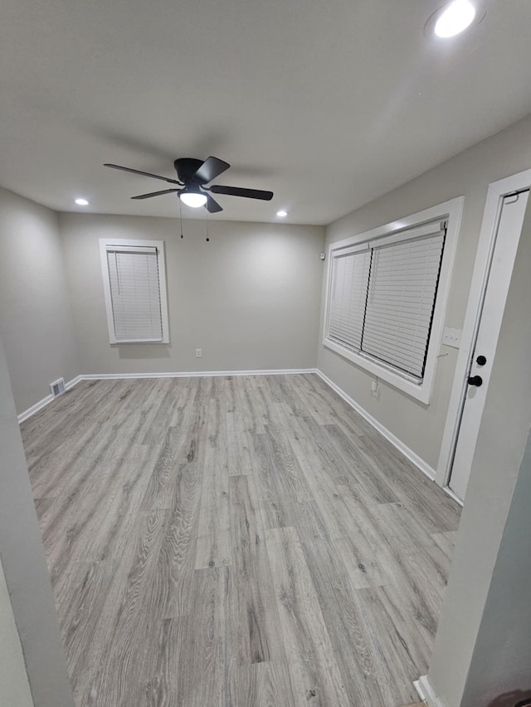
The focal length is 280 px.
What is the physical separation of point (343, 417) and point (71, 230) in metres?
4.39

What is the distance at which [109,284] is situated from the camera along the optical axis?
4004 mm

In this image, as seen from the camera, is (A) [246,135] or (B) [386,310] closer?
(A) [246,135]

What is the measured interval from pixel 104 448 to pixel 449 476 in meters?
2.90

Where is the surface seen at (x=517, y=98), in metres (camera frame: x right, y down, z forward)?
(1.23, -1.25, 1.35)

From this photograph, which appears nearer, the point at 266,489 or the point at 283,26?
the point at 283,26

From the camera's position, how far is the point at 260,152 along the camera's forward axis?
1.97m

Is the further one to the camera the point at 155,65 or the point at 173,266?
the point at 173,266

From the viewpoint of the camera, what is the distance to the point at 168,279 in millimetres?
4113

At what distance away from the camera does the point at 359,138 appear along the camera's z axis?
5.67 feet

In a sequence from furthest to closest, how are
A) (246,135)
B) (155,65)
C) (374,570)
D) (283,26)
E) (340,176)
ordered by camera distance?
(340,176), (246,135), (374,570), (155,65), (283,26)

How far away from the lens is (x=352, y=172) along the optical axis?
225cm

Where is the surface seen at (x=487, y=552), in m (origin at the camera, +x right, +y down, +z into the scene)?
(0.63, 0.57, 0.79)

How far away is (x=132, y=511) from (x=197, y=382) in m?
2.52

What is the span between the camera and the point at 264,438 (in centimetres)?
270

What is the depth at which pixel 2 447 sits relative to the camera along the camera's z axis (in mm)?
556

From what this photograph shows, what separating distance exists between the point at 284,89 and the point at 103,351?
13.4ft

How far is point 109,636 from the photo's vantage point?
1.17 metres

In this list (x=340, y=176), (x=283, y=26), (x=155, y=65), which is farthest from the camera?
(x=340, y=176)

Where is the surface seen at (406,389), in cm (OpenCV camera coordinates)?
(126, 32, 245)

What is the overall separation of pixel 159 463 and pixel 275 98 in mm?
2579

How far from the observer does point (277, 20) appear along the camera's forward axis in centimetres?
99

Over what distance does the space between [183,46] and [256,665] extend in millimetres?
2498
